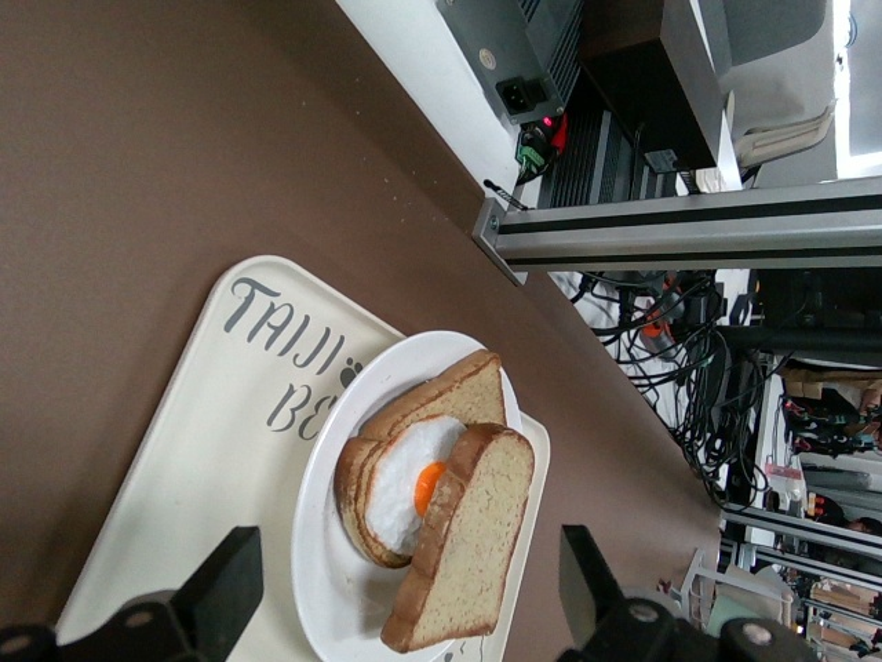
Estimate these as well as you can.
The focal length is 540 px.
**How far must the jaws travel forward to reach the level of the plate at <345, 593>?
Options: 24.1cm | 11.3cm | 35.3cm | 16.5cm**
16.5cm

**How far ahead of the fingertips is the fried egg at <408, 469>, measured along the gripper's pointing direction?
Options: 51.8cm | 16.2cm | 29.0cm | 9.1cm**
16.2cm

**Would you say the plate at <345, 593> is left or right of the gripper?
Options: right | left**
left

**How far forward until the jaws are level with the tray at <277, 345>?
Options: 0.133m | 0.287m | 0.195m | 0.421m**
0.133m

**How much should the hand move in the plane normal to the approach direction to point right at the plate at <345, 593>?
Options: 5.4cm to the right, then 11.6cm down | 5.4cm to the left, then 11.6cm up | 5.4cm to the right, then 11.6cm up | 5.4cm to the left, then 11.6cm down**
5.4cm to the left, then 11.6cm down

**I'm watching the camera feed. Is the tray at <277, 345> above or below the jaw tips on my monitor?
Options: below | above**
above

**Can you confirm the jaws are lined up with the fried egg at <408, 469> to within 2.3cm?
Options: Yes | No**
No

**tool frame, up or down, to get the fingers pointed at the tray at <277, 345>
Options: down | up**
up

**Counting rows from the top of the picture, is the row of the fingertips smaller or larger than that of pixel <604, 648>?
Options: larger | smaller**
smaller

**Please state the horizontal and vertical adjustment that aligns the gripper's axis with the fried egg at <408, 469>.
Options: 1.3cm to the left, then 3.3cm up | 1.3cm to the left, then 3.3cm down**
1.3cm to the left, then 3.3cm down

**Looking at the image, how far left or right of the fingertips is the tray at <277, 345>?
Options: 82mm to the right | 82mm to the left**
82mm to the left

